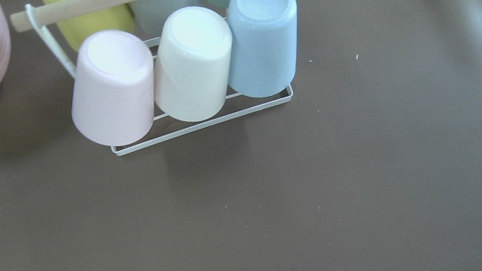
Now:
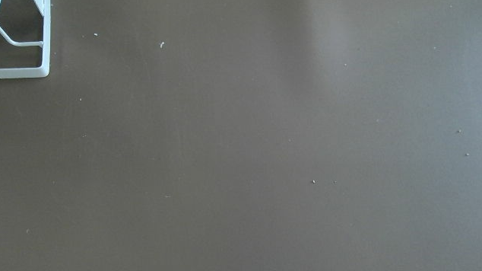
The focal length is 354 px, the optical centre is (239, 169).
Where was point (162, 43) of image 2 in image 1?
[357, 56]
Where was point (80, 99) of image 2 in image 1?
[317, 110]
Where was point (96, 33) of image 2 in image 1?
[310, 60]
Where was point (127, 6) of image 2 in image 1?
[322, 33]
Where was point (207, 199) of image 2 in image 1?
[425, 160]
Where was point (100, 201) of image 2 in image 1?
[357, 177]
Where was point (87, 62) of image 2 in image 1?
[311, 83]
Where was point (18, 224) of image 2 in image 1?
[312, 204]
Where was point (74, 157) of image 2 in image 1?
[328, 151]
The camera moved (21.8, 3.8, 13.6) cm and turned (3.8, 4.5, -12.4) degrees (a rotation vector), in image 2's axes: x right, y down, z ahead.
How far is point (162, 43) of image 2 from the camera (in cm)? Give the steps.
Match in image 1: (357, 56)
Lens distortion: small
With the camera's turn undone = (357, 56) rotated by (-3.8, -4.5, 12.4) degrees = (343, 107)
Parallax in x = 343 − 162 = 181 px
Pixels from centre = 343 − 239 = 104 px
Depth = (focal length × move right − pixels from centre × move ahead) / parallax = (354 × 21.8 − 104 × 13.6) / 181 = (7717.2 − 1414.4) / 181 = 6302.8 / 181 = 34.8 cm
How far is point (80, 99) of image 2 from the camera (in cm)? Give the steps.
Match in image 1: (317, 110)
Lens distortion: small
With the camera's turn undone = (317, 110) rotated by (-3.8, -4.5, 12.4) degrees = (296, 149)
Parallax in x = 296 − 80 = 216 px
Pixels from centre = 296 − 239 = 57 px
Depth = (focal length × move right − pixels from centre × move ahead) / parallax = (354 × 21.8 − 57 × 13.6) / 216 = (7717.2 − 775.2) / 216 = 6942 / 216 = 32.1 cm
